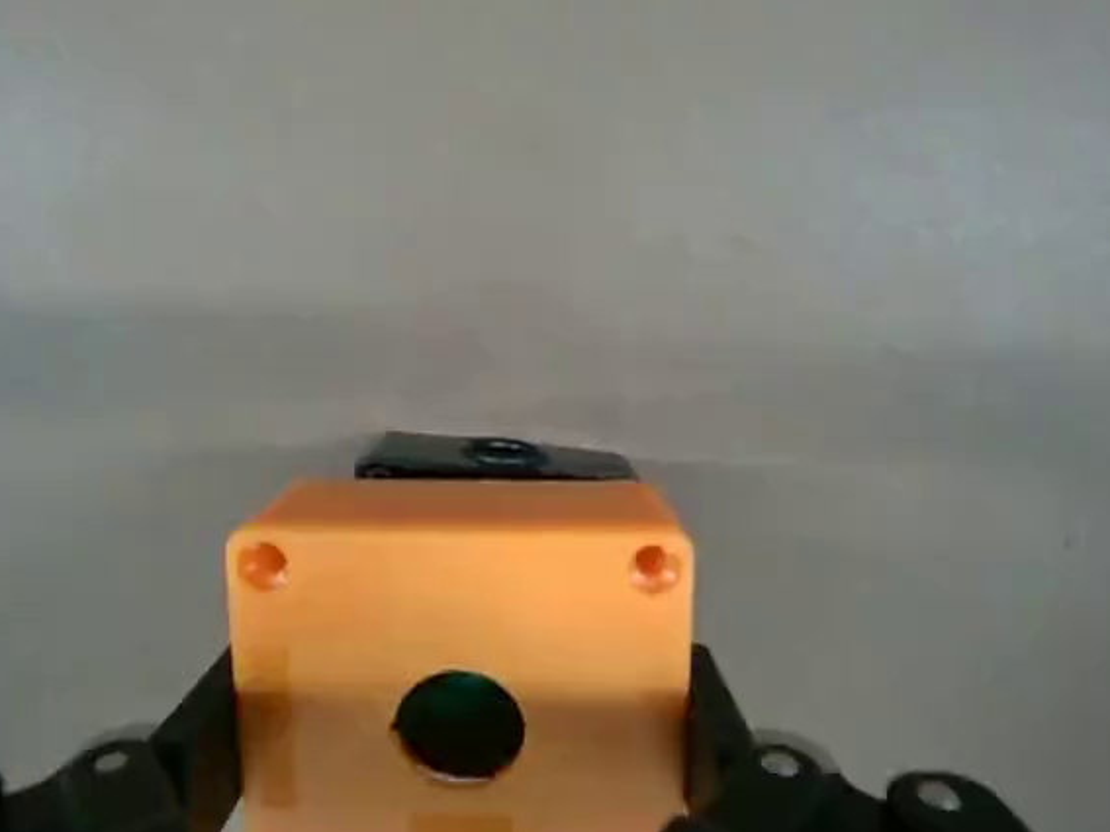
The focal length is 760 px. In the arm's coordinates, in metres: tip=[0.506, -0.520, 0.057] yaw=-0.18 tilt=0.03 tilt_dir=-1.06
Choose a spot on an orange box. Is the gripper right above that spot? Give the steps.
Orange box: pixel (459, 678)
Spot straight below the gripper: (474, 662)
Gap right in the picture ≈ -0.001 m
Gap up in the picture ≈ 0.011 m (as if seen from straight overhead; perspective puts the point's pixel below the landing spot)
Picture right, in the arm's axes = (cos(yaw), sin(yaw)) = (cos(-0.18), sin(-0.18)) = (0.984, -0.179)
Picture up, in the arm's axes = (-sin(yaw), cos(yaw)) = (0.179, 0.984)
Move = gap right × picture right + gap up × picture up = -0.001 × (0.984, -0.179) + 0.011 × (0.179, 0.984) = (0.001, 0.011) m
Goal = tip + move = (0.506, -0.520) + (0.001, 0.011) = (0.507, -0.509) m
Distance to move = √(0.001² + 0.011²) = 0.011 m
Lined up (within 0.02 m)? 0.011 < 0.02, so yes
